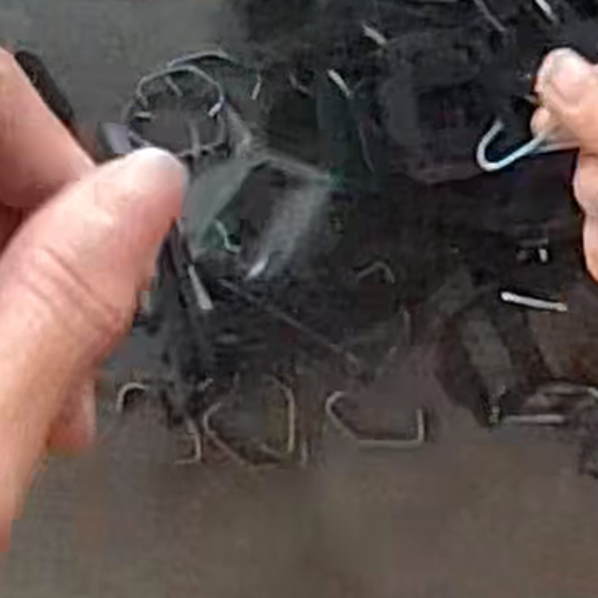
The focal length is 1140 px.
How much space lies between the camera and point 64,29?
409mm

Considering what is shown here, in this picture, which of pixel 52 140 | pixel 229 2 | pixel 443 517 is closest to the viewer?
pixel 52 140

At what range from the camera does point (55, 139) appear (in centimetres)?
16.7

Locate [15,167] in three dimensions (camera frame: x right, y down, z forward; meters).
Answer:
(-0.042, -0.019, 0.165)

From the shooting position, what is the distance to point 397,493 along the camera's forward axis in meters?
0.451

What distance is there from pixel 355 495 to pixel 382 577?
0.035 metres

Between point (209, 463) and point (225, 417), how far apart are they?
0.020 m

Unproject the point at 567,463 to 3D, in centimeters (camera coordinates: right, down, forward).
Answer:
(9.6, 5.9, 44.7)

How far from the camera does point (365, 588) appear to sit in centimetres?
46.3

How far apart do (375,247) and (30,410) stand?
0.956 feet

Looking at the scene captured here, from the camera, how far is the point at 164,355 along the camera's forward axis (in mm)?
425

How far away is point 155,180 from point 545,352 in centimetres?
30.4

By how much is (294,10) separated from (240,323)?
0.384 feet

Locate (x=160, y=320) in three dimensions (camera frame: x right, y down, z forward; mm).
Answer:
(-51, 8, 421)

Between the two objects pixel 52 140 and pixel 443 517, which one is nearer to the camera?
pixel 52 140

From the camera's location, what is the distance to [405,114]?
0.399 m

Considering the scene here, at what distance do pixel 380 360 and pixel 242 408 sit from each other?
0.054 meters

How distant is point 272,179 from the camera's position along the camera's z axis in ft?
1.156

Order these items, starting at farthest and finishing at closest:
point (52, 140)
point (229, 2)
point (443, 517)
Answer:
1. point (443, 517)
2. point (229, 2)
3. point (52, 140)

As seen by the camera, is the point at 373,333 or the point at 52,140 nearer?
the point at 52,140

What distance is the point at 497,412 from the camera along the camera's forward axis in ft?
1.439

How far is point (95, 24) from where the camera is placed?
1.345 ft
